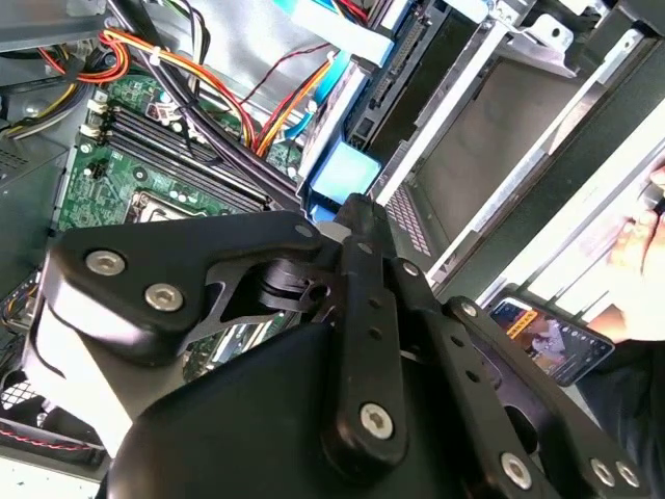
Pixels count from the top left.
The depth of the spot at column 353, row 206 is 6.0 in.
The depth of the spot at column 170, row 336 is 2.7 in.
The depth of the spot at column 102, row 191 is 13.4 in.
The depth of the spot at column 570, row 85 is 7.4 in.
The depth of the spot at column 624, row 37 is 5.9 in.
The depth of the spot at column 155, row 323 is 2.6 in.
